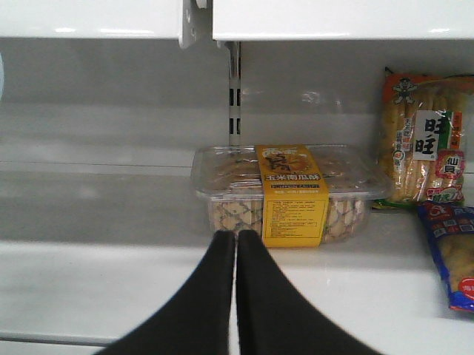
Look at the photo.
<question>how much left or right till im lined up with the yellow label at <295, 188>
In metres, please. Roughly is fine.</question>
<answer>right by 0.07 m</answer>
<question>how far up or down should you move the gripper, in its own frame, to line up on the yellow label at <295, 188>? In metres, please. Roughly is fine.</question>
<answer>down by 0.11 m</answer>
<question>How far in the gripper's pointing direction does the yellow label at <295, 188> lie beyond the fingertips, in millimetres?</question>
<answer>about 285 mm</answer>
